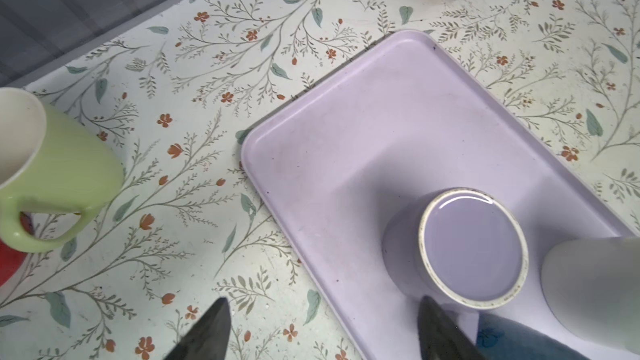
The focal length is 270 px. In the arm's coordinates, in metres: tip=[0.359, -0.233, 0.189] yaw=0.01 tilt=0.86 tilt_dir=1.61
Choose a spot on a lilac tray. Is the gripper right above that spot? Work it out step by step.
Lilac tray: pixel (399, 129)
Spot straight below the gripper: (326, 292)
Gap right in the picture: about 0.085 m
Gap up in the picture: about 0.155 m
Picture right, in the arm's axes = (cos(yaw), sin(yaw)) = (cos(0.01), sin(0.01)) = (1.000, 0.010)
Picture up, in the arm's axes = (-sin(yaw), cos(yaw)) = (-0.010, 1.000)
Move = gap right * picture right + gap up * picture up = 0.085 * (1.000, 0.010) + 0.155 * (-0.010, 1.000) = (0.083, 0.156) m
Target = tip + move = (0.359, -0.233) + (0.083, 0.156) = (0.442, -0.077) m
Distance to move = sqrt(0.083^2 + 0.156^2) = 0.177 m
Lined up (within 0.02 m)? 0.177 >= 0.02, so no
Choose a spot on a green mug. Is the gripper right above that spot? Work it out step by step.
Green mug: pixel (14, 144)
Spot straight below the gripper: (326, 292)
Gap right in the picture: about -0.273 m
Gap up in the picture: about 0.116 m
Picture right, in the arm's axes = (cos(yaw), sin(yaw)) = (cos(0.01), sin(0.01)) = (1.000, 0.010)
Picture up, in the arm's axes = (-sin(yaw), cos(yaw)) = (-0.010, 1.000)
Move = gap right * picture right + gap up * picture up = -0.273 * (1.000, 0.010) + 0.116 * (-0.010, 1.000) = (-0.274, 0.113) m
Target = tip + move = (0.359, -0.233) + (-0.274, 0.113) = (0.085, -0.120) m
Distance to move = sqrt((-0.274)^2 + 0.113^2) = 0.296 m
Lined up (within 0.02 m)? 0.296 >= 0.02, so no
